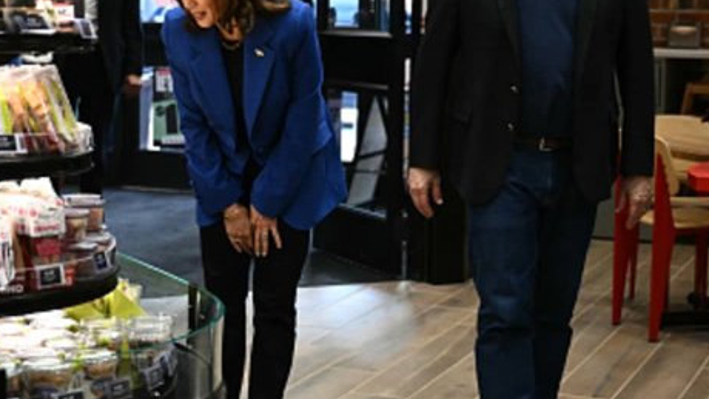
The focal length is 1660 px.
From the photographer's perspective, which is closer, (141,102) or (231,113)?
(231,113)

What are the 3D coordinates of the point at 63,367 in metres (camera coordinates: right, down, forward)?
(-0.52, 0.30, 2.98)

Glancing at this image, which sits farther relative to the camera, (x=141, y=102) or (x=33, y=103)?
(x=141, y=102)

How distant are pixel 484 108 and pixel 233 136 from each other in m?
0.66

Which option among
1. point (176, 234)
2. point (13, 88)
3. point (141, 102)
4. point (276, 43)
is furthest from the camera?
point (141, 102)

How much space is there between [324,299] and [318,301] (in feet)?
0.15

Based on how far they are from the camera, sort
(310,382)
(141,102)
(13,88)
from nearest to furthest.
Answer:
(13,88) → (310,382) → (141,102)

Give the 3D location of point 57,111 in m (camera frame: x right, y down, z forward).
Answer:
(-0.55, -0.16, 3.05)

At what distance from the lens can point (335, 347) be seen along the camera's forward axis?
6256mm

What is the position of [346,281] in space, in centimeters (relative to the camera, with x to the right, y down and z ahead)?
(-4, 38, 768)

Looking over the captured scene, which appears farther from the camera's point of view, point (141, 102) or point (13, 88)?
point (141, 102)

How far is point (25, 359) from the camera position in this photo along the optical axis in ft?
9.77

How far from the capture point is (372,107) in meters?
8.10

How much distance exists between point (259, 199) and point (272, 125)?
20 cm

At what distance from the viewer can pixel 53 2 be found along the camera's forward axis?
3.17m

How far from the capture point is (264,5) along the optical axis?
422 centimetres

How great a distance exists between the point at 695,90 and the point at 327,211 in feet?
18.1

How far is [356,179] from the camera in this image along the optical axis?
828 centimetres

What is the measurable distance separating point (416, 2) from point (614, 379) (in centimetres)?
235

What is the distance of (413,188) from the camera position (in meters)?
4.35

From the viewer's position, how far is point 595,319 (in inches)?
273

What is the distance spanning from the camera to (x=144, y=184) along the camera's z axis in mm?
10901

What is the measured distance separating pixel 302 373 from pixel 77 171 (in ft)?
9.51
